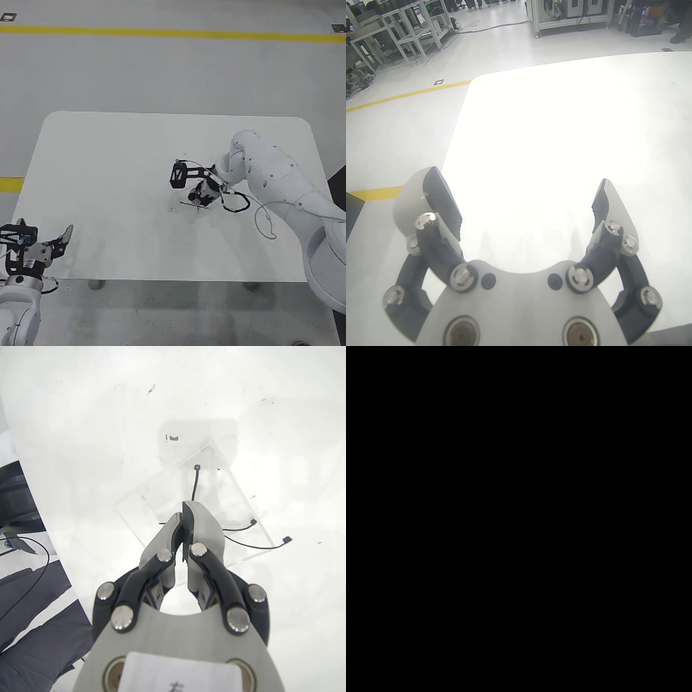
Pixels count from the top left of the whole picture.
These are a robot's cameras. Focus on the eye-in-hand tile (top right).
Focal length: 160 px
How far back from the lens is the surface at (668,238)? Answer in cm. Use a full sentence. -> The depth of the surface at (668,238) is 17.2 cm.
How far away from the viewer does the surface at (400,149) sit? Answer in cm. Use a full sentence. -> The depth of the surface at (400,149) is 150.0 cm.
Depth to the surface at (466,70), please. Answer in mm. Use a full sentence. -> The camera sees the surface at (466,70) at a depth of 2199 mm.
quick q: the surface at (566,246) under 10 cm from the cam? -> No
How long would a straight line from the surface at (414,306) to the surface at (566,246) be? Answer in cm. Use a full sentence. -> The direct distance between the surface at (414,306) and the surface at (566,246) works out to 16.7 cm.
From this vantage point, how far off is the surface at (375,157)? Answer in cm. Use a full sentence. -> The distance between the lens and the surface at (375,157) is 151.4 cm.
